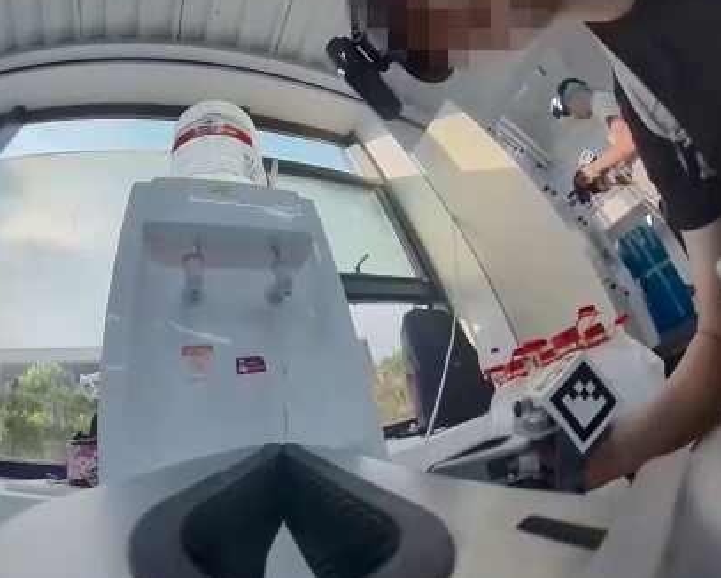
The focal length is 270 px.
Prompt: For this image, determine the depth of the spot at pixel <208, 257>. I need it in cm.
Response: 30.4

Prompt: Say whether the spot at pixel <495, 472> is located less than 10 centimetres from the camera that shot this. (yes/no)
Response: No.

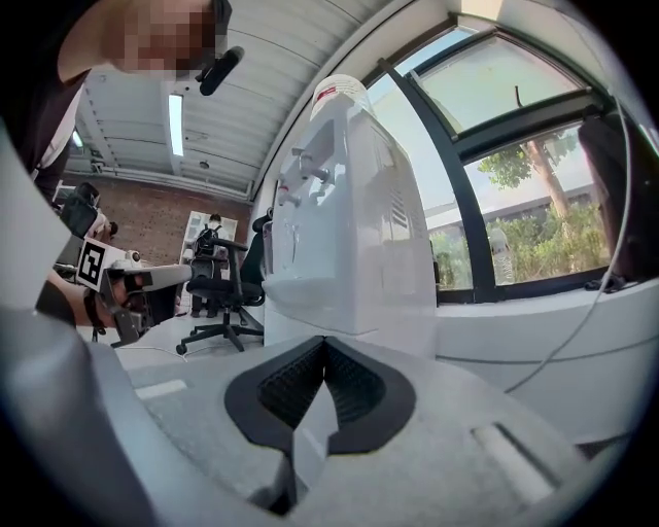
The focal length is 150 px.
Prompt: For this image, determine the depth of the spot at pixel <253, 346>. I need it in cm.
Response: 101.0

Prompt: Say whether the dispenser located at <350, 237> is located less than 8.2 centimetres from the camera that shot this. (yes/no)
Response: No.

